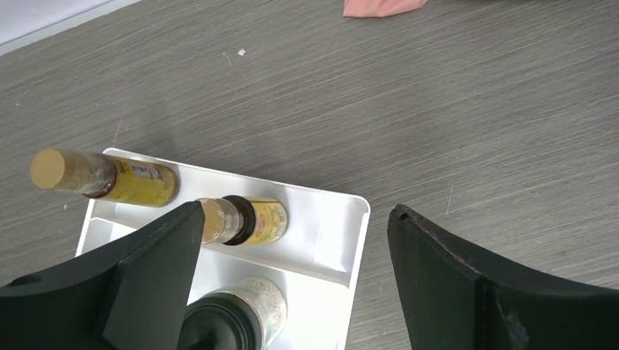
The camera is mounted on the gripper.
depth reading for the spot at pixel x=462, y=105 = 14.3 inches
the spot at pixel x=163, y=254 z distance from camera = 4.3 inches
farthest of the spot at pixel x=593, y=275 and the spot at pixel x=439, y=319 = the spot at pixel x=593, y=275
